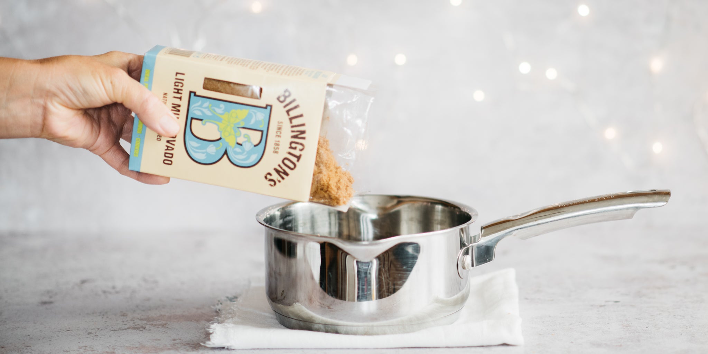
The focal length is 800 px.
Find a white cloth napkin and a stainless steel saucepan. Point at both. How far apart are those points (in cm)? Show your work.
White cloth napkin: pixel (466, 331), depth ~ 58.8 cm
Stainless steel saucepan: pixel (398, 258), depth ~ 56.5 cm
Gap in the image plane ~ 7.6 cm
Depth gap = 58.8 - 56.5 = 2.3 cm
Total distance = sqrt(gap in the image plane**2 + depth gap**2) = sqrt(7.6**2 + 2.3**2) = 7.9 cm
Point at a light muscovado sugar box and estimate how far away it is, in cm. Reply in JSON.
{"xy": [255, 126], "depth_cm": 56.6}
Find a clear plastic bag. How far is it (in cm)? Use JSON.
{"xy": [341, 143], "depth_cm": 59.7}
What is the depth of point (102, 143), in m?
0.66
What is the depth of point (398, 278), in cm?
56.9
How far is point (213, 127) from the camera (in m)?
0.57
